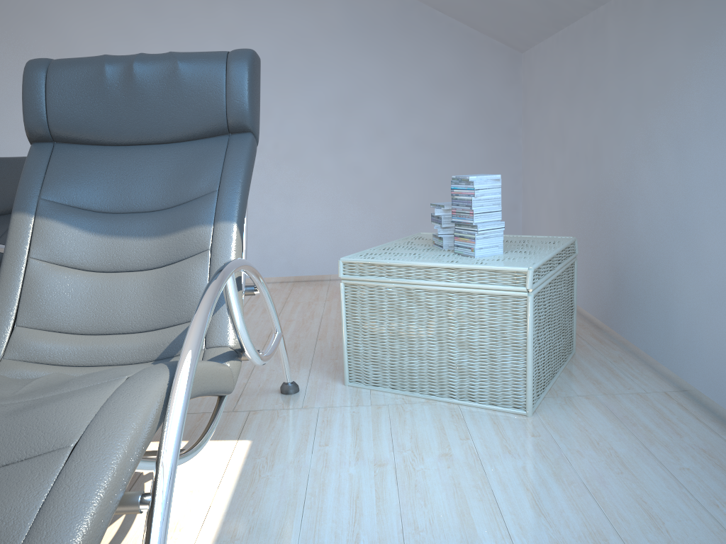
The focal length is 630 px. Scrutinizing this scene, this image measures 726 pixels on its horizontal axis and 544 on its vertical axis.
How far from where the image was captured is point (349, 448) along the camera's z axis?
1.95m

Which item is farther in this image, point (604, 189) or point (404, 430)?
point (604, 189)

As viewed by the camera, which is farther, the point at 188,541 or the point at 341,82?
the point at 341,82

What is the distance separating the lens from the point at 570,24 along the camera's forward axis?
10.8 ft

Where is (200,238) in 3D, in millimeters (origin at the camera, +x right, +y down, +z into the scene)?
(-462, -96, 1793)

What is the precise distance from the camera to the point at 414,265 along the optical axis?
7.31 ft

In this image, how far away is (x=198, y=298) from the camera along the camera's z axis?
1.71 m

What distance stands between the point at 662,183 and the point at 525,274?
0.76m

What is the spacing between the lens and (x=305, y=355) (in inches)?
113

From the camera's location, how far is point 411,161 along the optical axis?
4384 mm

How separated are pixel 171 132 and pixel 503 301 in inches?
47.6

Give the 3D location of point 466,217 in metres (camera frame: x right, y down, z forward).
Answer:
(0.38, -0.20, 2.27)

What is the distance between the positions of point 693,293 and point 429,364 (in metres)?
0.94

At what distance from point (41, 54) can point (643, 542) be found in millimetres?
4480

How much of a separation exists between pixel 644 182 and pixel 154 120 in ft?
6.11

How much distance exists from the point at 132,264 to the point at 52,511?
1105 mm

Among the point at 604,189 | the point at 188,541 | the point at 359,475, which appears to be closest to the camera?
the point at 188,541

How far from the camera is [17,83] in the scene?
4271 mm

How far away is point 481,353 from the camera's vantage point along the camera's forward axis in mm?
2171

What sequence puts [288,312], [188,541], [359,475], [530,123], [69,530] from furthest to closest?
[530,123] → [288,312] → [359,475] → [188,541] → [69,530]

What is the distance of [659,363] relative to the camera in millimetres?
2452

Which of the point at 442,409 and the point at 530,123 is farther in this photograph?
the point at 530,123

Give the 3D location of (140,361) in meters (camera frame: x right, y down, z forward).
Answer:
(-0.59, 0.24, 1.65)
